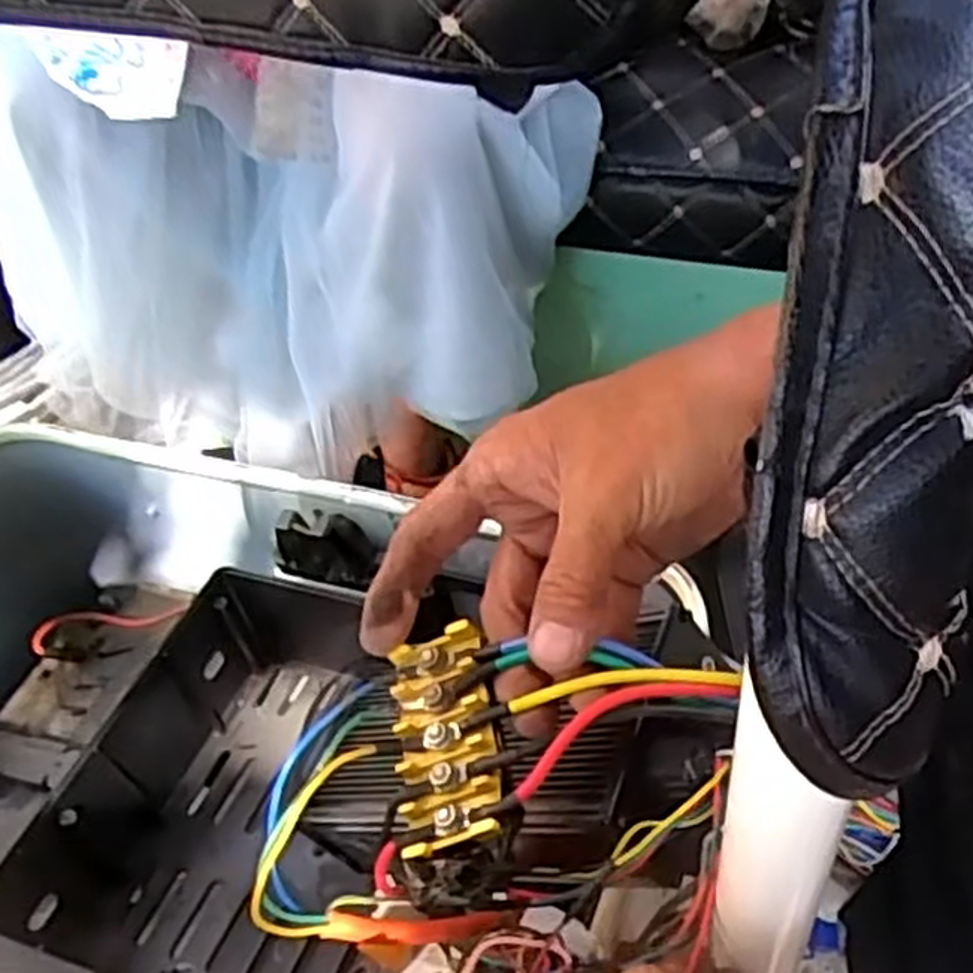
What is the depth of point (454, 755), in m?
0.36
